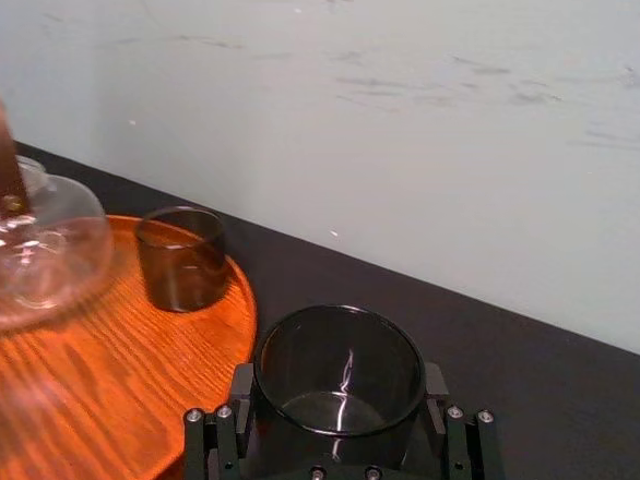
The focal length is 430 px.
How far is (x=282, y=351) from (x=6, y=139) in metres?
0.211

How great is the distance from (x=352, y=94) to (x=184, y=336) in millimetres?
242

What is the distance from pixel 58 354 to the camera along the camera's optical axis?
0.285m

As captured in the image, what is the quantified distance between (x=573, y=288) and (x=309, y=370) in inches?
9.71

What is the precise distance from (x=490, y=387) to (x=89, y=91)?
0.582m

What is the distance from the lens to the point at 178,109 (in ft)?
1.610

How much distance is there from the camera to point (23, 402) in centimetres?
25.0

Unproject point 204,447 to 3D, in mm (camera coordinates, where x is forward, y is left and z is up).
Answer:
(143, 39, -71)

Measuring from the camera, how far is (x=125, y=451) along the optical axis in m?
0.226

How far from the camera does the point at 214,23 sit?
1.388 feet

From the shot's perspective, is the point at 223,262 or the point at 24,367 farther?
the point at 223,262

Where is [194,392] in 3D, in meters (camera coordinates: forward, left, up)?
(0.263, 0.077, -0.094)

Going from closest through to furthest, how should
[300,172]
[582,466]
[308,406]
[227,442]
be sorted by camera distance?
1. [227,442]
2. [308,406]
3. [582,466]
4. [300,172]

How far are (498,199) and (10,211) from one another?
0.345m

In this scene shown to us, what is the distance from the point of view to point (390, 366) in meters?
0.188

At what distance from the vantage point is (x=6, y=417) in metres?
0.240

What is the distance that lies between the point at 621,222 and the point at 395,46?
21.3 centimetres

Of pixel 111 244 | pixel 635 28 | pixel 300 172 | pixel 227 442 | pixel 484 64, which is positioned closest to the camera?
pixel 227 442

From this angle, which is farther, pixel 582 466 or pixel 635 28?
pixel 635 28

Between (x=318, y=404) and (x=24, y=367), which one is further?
(x=24, y=367)

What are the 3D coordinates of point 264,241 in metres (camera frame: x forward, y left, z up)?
(0.446, 0.057, -0.002)

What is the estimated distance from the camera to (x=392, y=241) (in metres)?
0.407

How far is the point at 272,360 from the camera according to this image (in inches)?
7.26
